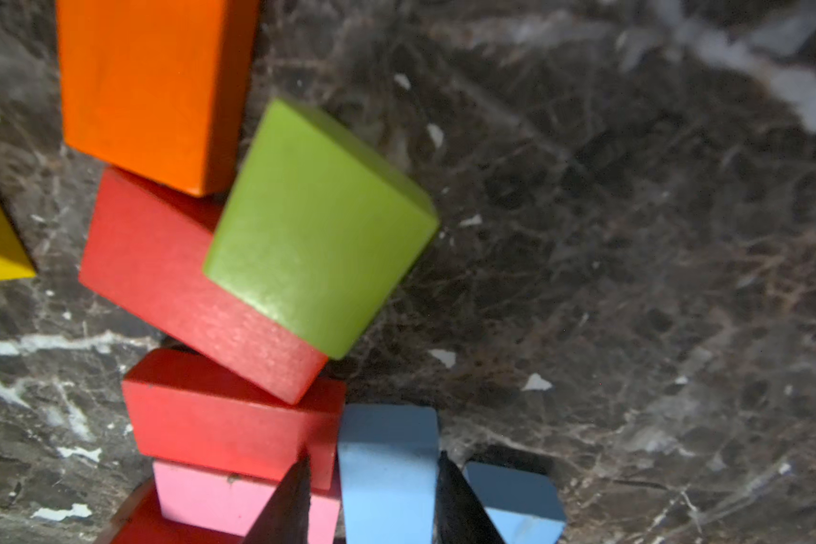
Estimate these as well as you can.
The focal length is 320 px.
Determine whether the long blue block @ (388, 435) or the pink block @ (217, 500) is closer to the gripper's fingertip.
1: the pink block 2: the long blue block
2
